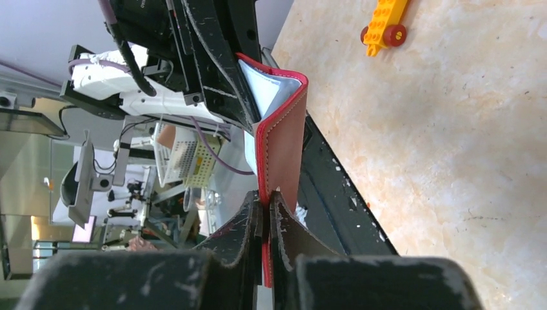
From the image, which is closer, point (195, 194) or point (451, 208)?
point (451, 208)

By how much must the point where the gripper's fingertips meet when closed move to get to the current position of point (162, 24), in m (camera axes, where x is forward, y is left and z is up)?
(0.127, 0.107, 0.153)

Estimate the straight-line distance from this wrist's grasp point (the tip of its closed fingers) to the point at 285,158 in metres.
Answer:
0.022

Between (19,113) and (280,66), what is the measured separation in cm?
64.3

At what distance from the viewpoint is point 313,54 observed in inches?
21.86

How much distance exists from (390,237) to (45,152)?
15.111 ft

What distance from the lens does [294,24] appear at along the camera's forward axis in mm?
650

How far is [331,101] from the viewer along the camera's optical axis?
1.573 feet

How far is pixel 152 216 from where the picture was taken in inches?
128.18

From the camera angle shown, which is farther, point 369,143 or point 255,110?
point 369,143

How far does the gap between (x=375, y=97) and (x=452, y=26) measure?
11.9 centimetres

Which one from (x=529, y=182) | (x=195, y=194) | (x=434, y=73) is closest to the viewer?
(x=529, y=182)

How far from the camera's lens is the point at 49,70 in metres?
0.697

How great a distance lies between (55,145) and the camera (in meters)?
3.675

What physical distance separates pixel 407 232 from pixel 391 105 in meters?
0.160

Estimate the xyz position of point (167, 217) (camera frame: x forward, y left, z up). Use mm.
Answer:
(3688, 1410, -800)

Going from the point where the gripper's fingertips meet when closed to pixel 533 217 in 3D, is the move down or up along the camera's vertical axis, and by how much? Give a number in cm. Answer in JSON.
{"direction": "down", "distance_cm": 2.8}

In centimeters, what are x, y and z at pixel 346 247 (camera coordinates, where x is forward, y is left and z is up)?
(38.4, -10.0, -12.5)

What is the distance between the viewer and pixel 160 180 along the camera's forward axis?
1022mm

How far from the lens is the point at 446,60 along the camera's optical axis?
1.005 feet

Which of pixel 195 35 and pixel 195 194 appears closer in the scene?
pixel 195 35

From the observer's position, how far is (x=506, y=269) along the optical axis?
23.0 centimetres

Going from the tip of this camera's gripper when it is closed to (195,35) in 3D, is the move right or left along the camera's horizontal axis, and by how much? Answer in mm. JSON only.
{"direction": "left", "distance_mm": 56}

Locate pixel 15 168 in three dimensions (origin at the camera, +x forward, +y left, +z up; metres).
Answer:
(3.635, 3.410, -0.158)

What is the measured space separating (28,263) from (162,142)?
4623mm

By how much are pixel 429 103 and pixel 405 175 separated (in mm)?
87

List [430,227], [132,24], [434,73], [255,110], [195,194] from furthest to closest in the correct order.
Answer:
[195,194]
[434,73]
[430,227]
[132,24]
[255,110]
